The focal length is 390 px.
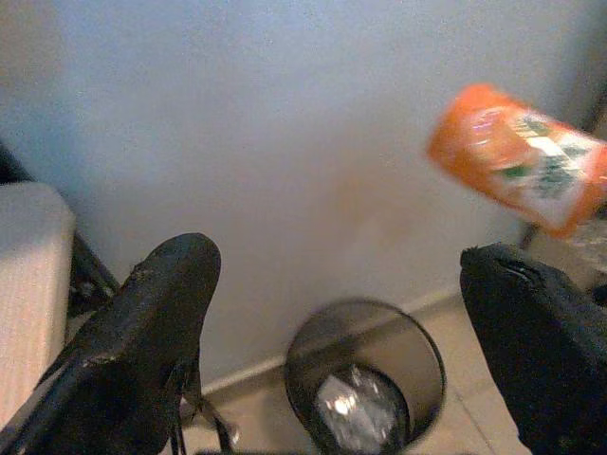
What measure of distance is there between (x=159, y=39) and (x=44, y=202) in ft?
0.49

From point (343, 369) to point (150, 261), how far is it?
81.9 centimetres

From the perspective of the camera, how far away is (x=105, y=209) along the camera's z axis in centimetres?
38.3

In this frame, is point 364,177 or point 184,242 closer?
point 184,242

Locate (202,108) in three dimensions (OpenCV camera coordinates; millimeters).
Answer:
(-94, -107, 346)

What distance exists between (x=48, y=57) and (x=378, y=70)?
0.929 feet

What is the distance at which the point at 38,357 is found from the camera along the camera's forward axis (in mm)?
202

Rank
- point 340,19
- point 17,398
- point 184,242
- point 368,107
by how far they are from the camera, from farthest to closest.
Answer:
point 368,107, point 340,19, point 17,398, point 184,242

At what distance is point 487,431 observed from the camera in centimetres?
77.1

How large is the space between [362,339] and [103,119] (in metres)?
0.68

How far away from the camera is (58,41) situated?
269mm

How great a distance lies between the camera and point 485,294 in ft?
0.29

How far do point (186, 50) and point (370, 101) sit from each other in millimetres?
196

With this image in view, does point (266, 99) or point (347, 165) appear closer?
point (266, 99)

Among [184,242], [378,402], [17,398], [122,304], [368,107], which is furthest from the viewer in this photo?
[378,402]

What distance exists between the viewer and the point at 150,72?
30.8 cm

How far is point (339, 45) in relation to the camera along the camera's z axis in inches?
13.92

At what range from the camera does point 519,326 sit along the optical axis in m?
0.08

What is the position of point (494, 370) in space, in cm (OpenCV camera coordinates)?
(4.1, 3.1, 8.5)

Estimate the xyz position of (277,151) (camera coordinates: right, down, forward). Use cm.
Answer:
(-3.2, -8.2, 41.6)

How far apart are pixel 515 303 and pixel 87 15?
313 millimetres

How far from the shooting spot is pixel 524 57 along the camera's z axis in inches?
17.61

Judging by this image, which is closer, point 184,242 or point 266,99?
point 184,242
